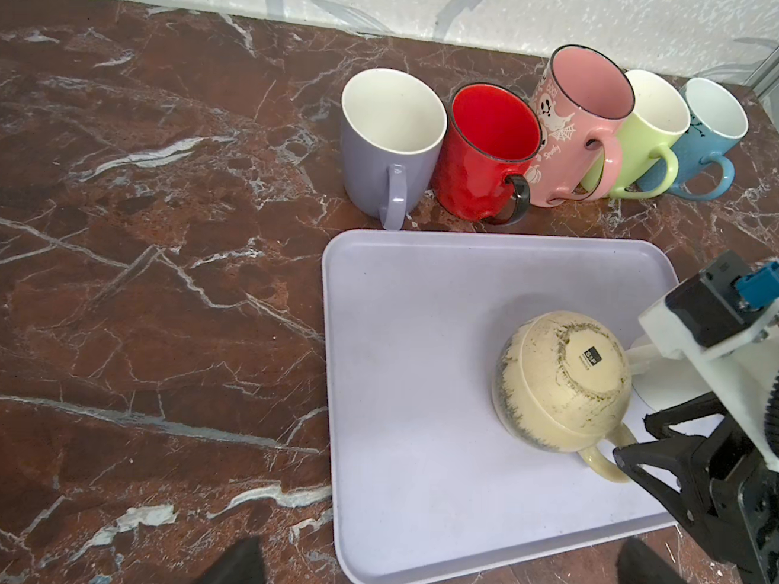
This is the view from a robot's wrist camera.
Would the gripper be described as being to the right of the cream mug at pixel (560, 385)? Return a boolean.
false
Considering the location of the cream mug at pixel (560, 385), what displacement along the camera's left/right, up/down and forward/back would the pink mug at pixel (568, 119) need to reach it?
left: 3.0 cm; down: 21.0 cm; back: 7.9 cm
